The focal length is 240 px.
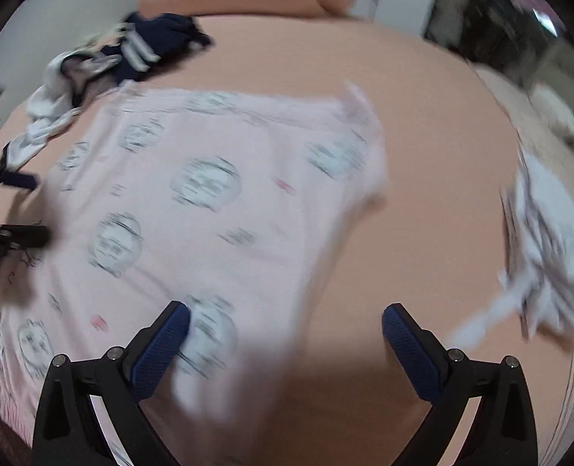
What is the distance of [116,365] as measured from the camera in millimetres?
54

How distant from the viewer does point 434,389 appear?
56mm

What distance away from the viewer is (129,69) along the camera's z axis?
22.8 cm

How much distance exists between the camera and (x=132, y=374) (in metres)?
0.06

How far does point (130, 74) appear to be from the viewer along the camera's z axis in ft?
0.75

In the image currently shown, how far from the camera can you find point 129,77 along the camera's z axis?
0.23 m

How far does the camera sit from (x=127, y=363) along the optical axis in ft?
0.19
